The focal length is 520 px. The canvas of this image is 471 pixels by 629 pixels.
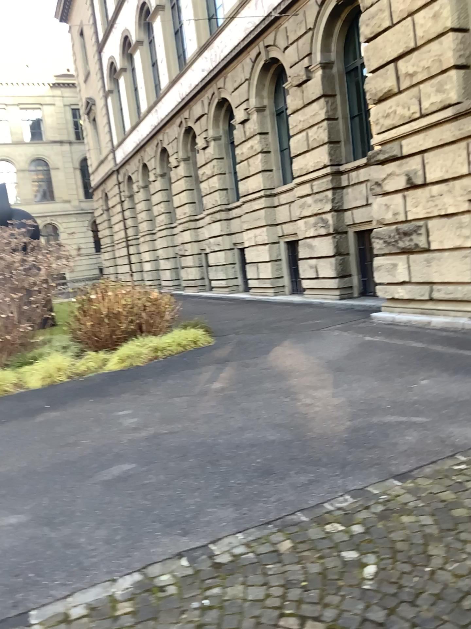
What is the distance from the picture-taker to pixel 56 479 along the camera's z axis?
4.09 meters

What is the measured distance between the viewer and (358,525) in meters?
2.86

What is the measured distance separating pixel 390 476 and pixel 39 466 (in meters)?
2.90

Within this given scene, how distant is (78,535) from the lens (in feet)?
10.2

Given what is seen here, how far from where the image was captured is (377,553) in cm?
259

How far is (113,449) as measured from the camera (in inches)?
181

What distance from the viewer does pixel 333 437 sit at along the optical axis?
4176 millimetres

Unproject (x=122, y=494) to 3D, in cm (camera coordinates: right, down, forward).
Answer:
(-79, 131, 365)

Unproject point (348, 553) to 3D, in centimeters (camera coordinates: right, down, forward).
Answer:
(58, 124, 262)

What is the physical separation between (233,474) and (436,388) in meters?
2.37

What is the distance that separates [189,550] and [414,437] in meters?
2.01

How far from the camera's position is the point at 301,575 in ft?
8.18

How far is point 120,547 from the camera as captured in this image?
9.57ft

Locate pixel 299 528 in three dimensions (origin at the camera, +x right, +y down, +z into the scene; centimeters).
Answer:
(37, 125, 292)

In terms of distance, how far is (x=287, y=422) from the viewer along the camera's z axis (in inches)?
183
